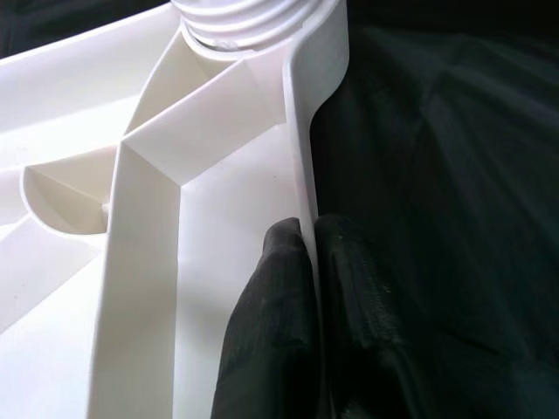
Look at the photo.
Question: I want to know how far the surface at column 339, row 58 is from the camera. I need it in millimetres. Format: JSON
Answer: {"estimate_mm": 140}

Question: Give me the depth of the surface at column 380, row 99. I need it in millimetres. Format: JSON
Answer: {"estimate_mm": 131}

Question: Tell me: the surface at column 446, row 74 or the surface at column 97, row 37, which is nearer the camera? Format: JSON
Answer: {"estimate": "surface at column 446, row 74"}

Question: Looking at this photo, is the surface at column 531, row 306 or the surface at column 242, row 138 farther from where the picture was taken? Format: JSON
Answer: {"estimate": "surface at column 242, row 138"}

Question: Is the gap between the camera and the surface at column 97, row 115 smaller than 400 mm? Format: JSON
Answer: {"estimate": true}

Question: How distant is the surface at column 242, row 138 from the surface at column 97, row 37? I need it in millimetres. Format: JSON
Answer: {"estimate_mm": 89}

